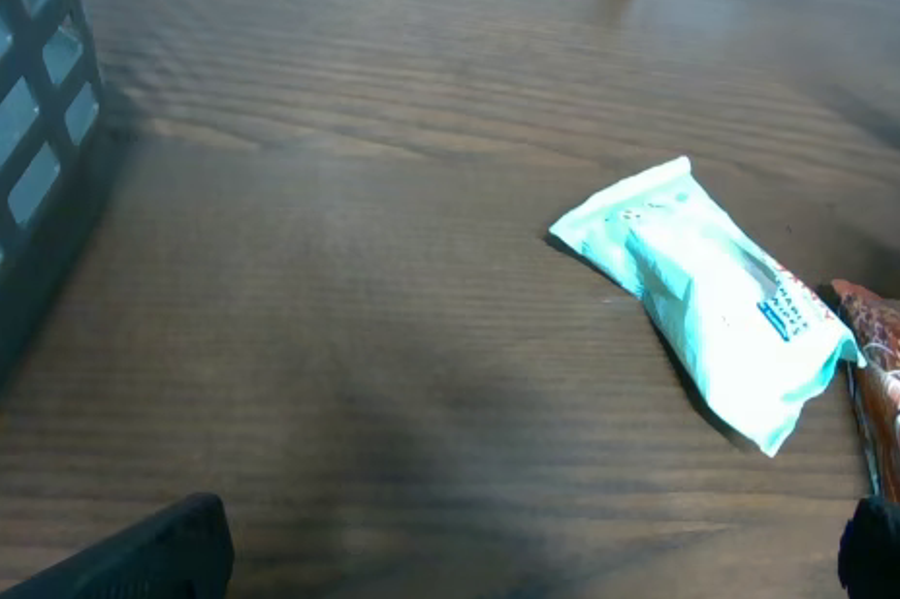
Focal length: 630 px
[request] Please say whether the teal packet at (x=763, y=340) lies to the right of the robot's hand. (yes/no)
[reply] yes
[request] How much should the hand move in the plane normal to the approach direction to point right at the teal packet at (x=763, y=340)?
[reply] right: 8.5 cm, down: 3.9 cm
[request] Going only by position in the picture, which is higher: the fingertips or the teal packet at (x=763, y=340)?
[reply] the teal packet at (x=763, y=340)
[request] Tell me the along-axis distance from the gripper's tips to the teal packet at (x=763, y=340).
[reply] 13.0 cm
